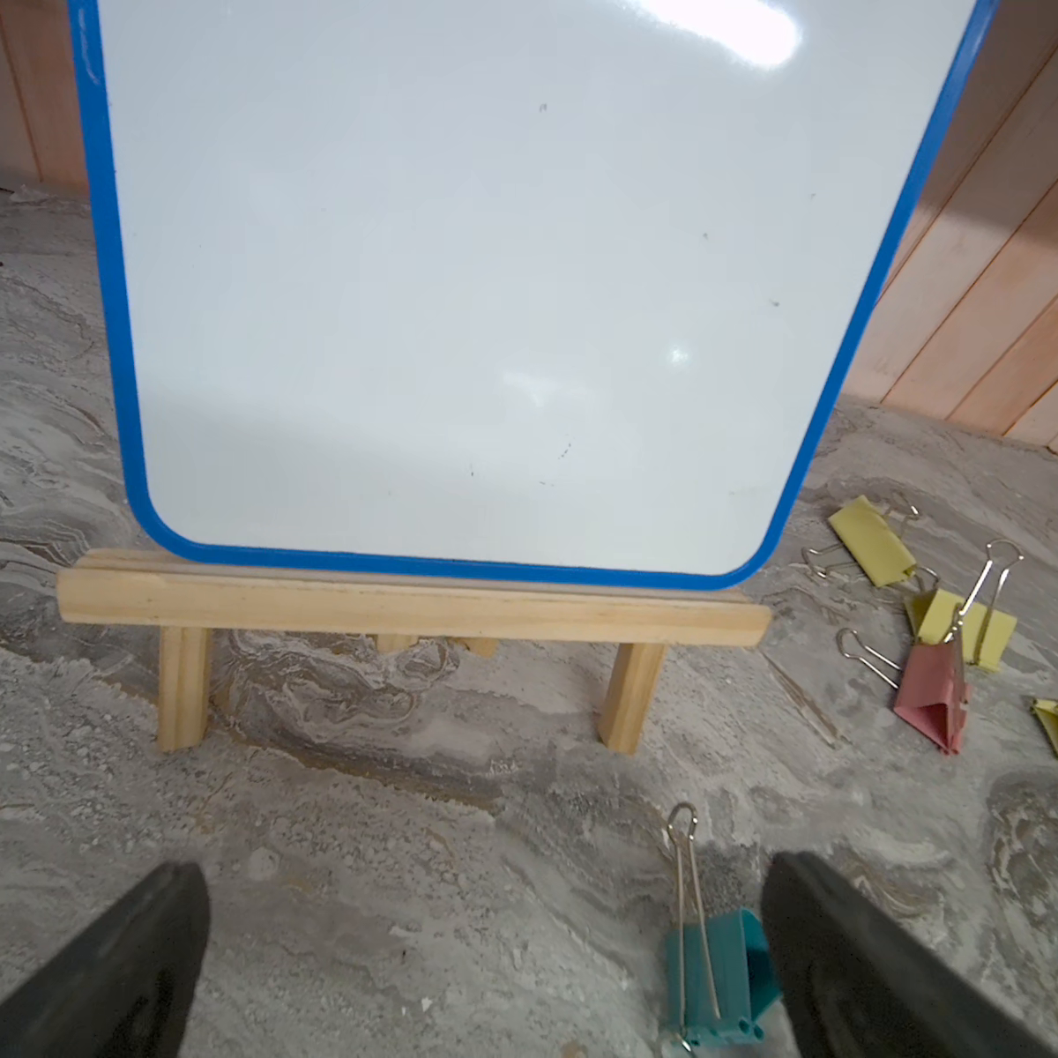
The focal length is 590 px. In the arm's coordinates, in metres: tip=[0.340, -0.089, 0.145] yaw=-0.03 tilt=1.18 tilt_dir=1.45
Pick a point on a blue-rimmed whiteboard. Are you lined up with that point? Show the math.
Blue-rimmed whiteboard: at (480, 275)
Spot straight below the gripper: (393, 979)
Offset right in the image ≈ -0.009 m (measured in the arm's xy plane; from this camera angle, the point appears right of the landing spot)
Offset up in the image ≈ 0.124 m
Image right, in the arm's axes = (cos(yaw), sin(yaw)) = (cos(-0.03), sin(-0.03)) = (1.000, -0.030)
Image up, in the arm's axes = (-sin(yaw), cos(yaw)) = (0.030, 1.000)
Move = offset right × image right + offset up × image up = -0.009 × (1.000, -0.030) + 0.124 × (0.030, 1.000) = (-0.005, 0.124) m
New position = tip + move = (0.340, -0.089) + (-0.005, 0.124) = (0.335, 0.035) m
Distance to move = √((-0.005)² + 0.124²) = 0.124 m
Lined up (within 0.02 m)? 0.124 ≥ 0.02, so no
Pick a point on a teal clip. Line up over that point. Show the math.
Teal clip: at (716, 963)
Spot straight below the gripper: (393, 979)
Offset right in the image ≈ 0.098 m
Offset up in the image ≈ 0.002 m
Image right, in the arm's axes = (cos(yaw), sin(yaw)) = (cos(-0.03), sin(-0.03)) = (1.000, -0.030)
Image up, in the arm's axes = (-sin(yaw), cos(yaw)) = (0.030, 1.000)
Move = offset right × image right + offset up × image up = 0.098 × (1.000, -0.030) + 0.002 × (0.030, 1.000) = (0.098, -0.001) m
New position = tip + move = (0.340, -0.089) + (0.098, -0.001) = (0.438, -0.090) m
Distance to move = √(0.098² + (-0.001)²) = 0.098 m
Lined up before the move (within 0.02 m)? 0.098 ≥ 0.02, so no
